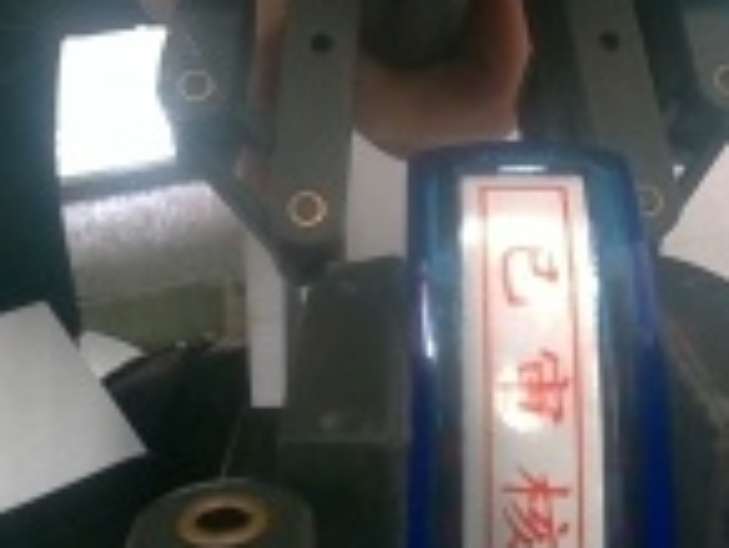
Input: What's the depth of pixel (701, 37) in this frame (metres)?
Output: ~0.151 metres
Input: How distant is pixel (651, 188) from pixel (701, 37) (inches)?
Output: ~1.0 inches
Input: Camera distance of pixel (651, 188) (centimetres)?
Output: ~14.5 centimetres
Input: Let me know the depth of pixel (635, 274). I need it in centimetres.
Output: ~9.3 centimetres
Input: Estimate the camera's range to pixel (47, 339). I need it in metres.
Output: ~0.395 metres
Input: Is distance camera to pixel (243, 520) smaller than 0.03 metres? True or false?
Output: false
